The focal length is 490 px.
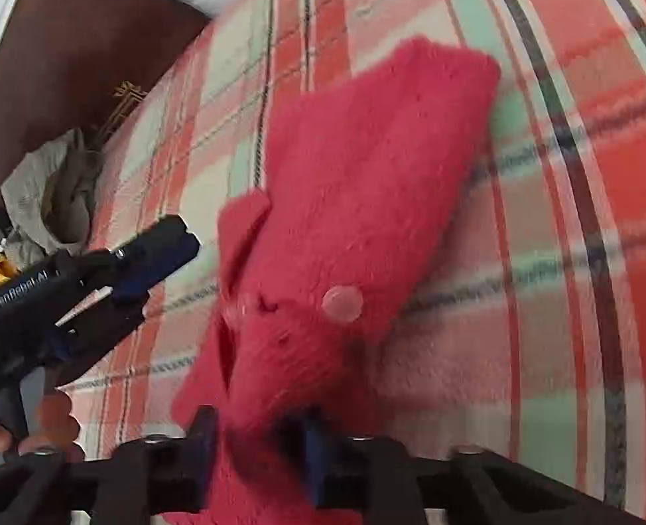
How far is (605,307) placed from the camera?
13.7 cm

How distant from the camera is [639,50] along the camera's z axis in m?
0.155

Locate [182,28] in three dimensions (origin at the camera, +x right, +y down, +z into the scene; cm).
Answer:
(-17.9, -31.6, 59.5)

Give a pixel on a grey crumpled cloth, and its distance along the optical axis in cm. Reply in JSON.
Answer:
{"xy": [52, 194], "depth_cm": 66.9}

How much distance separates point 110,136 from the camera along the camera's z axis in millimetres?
789

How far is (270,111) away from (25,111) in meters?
0.620

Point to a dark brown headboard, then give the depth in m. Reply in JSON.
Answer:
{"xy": [73, 61], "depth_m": 0.635}

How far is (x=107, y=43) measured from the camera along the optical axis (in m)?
0.610

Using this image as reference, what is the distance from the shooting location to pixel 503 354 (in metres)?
0.159

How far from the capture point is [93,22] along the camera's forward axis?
0.574 metres

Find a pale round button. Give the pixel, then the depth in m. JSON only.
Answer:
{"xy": [341, 305], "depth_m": 0.165}

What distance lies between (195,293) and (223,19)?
13.96 inches

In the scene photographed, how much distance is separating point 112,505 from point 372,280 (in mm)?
119

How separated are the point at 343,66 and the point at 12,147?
80.7cm

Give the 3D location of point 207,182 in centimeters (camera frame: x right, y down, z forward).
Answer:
(-9.5, -6.8, 40.3)

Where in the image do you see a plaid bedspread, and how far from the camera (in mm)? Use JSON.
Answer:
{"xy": [611, 200], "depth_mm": 150}

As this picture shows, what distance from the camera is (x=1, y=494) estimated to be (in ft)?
0.208

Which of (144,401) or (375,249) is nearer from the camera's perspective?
(375,249)

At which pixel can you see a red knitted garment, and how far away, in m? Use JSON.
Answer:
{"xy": [352, 187], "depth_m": 0.190}

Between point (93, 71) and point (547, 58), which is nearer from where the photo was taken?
point (547, 58)

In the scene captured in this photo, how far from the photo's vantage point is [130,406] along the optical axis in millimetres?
371

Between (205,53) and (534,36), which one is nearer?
(534,36)
